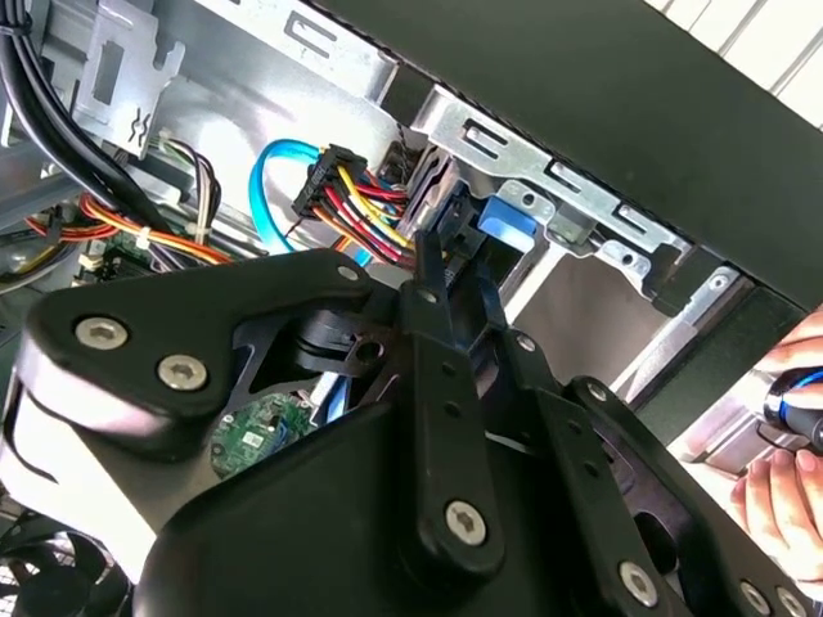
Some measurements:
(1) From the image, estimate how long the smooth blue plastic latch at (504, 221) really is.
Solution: about 16 mm
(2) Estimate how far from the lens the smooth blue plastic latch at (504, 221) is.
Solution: about 142 mm
